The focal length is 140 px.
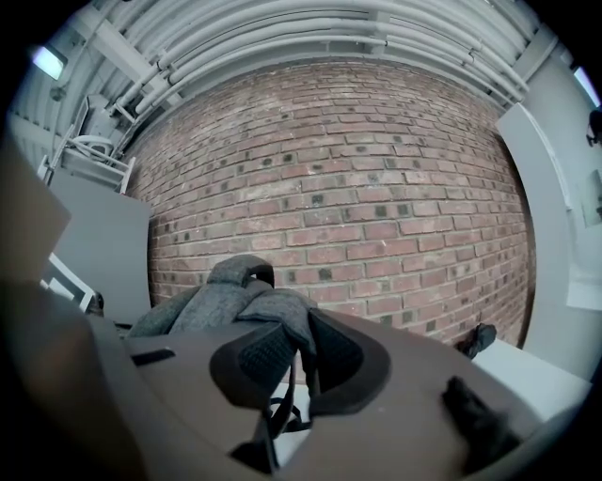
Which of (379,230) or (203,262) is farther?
(203,262)

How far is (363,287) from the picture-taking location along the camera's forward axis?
400 millimetres

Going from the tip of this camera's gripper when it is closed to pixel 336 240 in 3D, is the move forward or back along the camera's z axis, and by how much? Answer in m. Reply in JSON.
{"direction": "forward", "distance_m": 0.318}

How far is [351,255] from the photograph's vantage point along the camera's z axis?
1.359ft

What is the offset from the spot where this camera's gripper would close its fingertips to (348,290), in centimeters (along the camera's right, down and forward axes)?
(14.1, 9.9, 29.9)

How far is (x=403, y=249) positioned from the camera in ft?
1.294

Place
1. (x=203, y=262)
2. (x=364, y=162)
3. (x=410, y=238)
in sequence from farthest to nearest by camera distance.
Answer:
(x=203, y=262) → (x=364, y=162) → (x=410, y=238)

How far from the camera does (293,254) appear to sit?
0.437m

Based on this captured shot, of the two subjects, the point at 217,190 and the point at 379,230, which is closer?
the point at 379,230

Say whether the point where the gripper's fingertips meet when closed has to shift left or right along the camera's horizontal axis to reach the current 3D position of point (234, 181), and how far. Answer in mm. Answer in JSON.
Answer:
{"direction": "left", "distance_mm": 261}

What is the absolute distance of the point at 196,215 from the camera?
504mm

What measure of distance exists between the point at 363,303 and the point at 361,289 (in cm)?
4.6

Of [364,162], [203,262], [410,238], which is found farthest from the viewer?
[203,262]

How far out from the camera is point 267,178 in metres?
0.475

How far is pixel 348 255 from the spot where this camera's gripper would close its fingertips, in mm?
339

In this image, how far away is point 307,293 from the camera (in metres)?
0.420

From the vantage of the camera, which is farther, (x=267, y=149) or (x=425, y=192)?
(x=267, y=149)

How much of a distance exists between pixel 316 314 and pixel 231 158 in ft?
2.144

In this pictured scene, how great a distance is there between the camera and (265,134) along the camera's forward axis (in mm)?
500

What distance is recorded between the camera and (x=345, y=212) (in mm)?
429

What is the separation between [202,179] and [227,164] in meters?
0.136

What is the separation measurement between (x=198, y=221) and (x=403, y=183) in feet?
2.587

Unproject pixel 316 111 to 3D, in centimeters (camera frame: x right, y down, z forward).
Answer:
(5.4, -55.7, 48.4)

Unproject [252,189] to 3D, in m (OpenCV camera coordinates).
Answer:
(-0.186, -0.185, 0.478)

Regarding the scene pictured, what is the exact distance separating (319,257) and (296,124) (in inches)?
21.27

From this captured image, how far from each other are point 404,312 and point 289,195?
543 millimetres

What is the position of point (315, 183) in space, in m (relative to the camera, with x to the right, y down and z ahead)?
(0.038, -0.189, 0.451)
